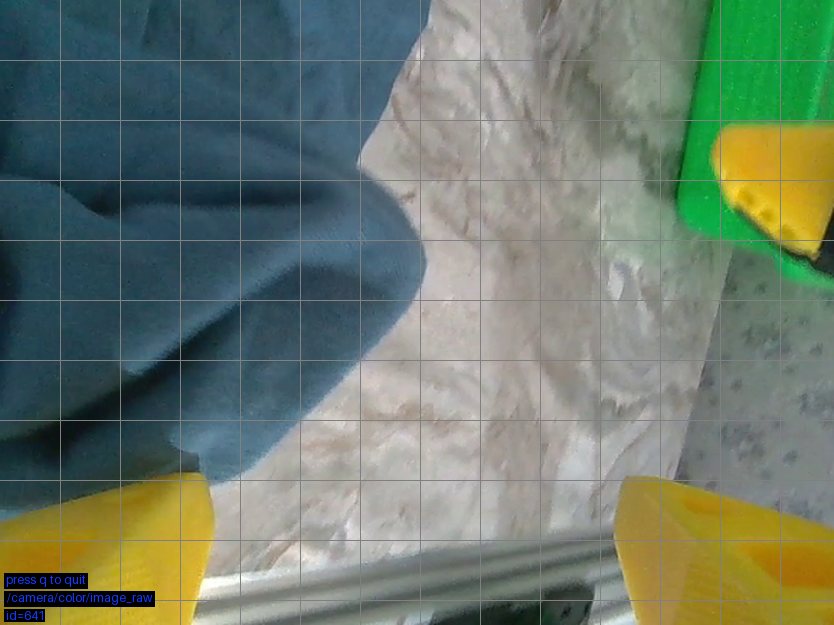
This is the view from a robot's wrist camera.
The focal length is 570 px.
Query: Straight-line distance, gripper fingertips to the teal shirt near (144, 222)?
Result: 7.6 cm
